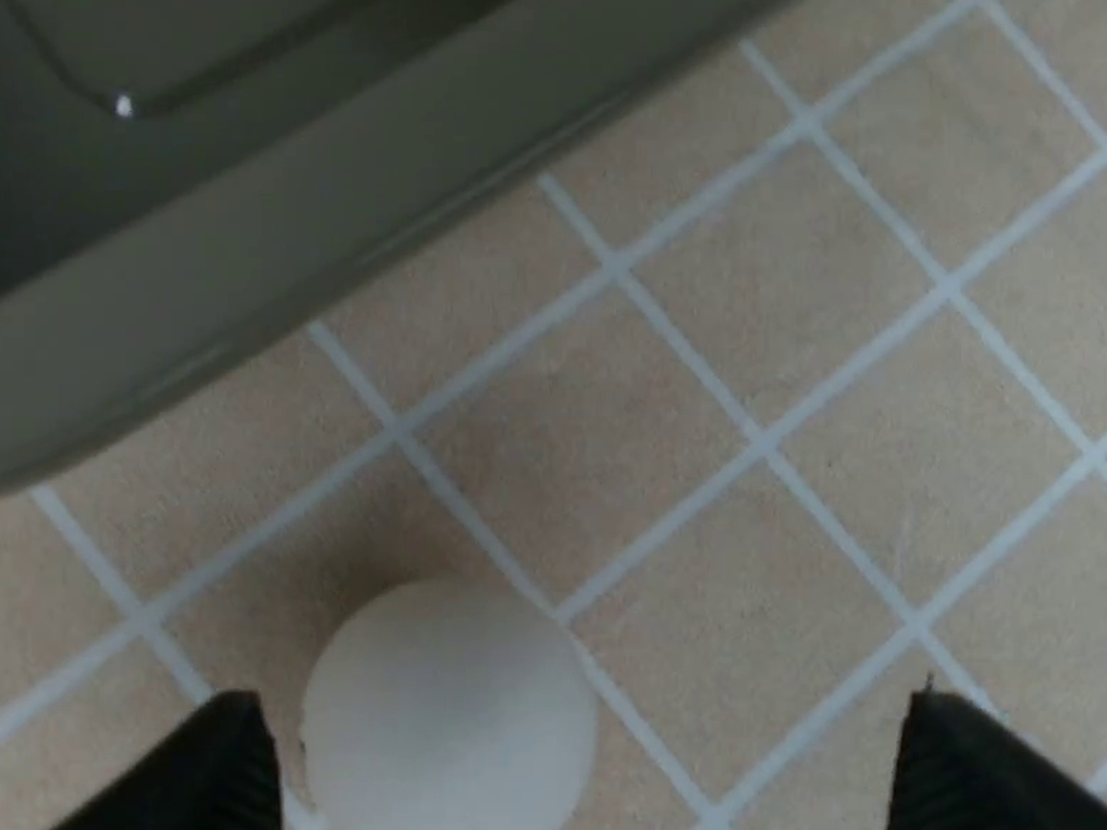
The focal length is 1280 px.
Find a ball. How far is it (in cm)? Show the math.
Position in the image: (452, 703)
Endpoints: (302, 733), (595, 733)
Apparent size = 595 - 302 = 293 px
Real size: about 3.8 cm
Distance from the camera = focal length * real size / apparent size = 1280 * 3.8 / 293 = 16.6 cm
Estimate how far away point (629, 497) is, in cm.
21.1
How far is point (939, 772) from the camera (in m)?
0.104
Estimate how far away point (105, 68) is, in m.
0.209
